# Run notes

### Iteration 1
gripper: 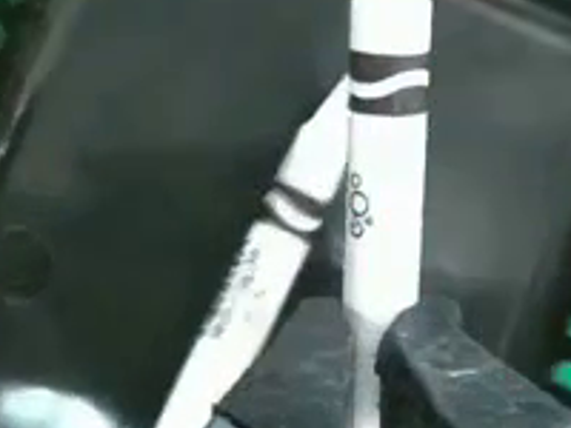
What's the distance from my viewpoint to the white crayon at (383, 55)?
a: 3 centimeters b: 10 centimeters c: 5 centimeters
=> b: 10 centimeters
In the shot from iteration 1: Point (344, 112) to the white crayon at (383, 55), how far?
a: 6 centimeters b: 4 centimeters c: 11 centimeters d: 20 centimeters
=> b: 4 centimeters
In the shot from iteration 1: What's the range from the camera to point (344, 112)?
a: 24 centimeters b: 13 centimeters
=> b: 13 centimeters

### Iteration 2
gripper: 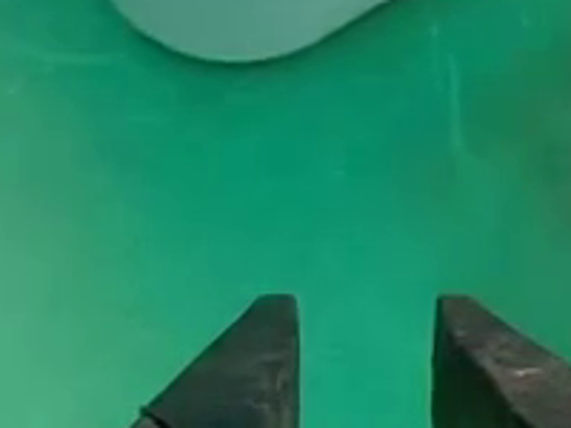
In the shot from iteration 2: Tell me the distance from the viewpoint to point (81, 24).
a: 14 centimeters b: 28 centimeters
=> b: 28 centimeters
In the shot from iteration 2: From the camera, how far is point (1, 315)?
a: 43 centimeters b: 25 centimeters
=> b: 25 centimeters

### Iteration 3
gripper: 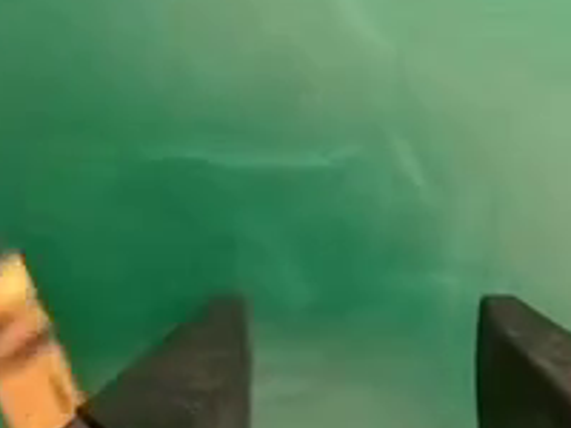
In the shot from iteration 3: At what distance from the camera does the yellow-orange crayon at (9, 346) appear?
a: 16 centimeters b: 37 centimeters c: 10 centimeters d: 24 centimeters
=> c: 10 centimeters
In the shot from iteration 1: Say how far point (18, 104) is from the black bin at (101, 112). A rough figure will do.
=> 1 centimeter

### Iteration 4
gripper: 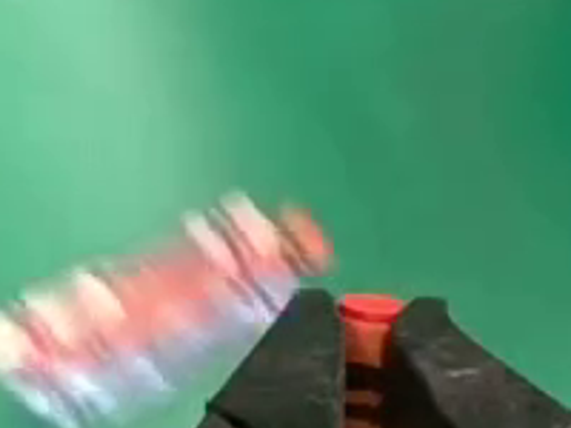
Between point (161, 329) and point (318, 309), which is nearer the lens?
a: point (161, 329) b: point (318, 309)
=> b: point (318, 309)
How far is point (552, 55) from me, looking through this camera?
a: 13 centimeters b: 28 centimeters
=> b: 28 centimeters
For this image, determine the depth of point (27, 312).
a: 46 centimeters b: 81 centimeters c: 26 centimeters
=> c: 26 centimeters
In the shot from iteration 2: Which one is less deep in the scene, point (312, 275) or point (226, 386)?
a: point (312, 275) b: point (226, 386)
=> b: point (226, 386)
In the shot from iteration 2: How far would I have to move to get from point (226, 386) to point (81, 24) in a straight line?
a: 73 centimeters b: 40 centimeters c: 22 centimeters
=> c: 22 centimeters
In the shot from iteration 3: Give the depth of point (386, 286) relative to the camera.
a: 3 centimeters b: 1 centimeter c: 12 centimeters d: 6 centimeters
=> c: 12 centimeters
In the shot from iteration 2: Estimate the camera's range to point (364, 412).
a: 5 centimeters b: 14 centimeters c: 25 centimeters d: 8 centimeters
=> c: 25 centimeters
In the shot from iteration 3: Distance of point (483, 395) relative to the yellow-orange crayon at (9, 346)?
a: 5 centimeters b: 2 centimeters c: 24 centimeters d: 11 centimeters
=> a: 5 centimeters
